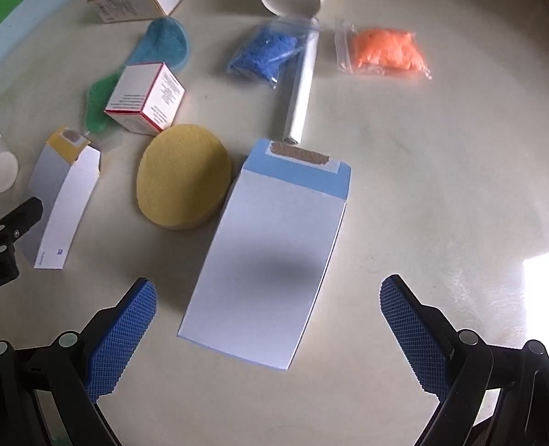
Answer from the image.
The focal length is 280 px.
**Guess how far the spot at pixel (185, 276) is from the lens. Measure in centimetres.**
The depth is 18.3 centimetres.

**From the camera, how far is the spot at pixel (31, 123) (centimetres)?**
Its depth is about 23.8 centimetres.

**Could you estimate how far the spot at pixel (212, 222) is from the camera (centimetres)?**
Around 18.5 centimetres.

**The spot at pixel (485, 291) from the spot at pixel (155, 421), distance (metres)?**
Just about 0.267 metres.

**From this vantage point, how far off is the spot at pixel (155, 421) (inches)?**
Its depth is about 6.8 inches.

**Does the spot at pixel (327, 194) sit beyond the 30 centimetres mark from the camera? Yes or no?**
No.

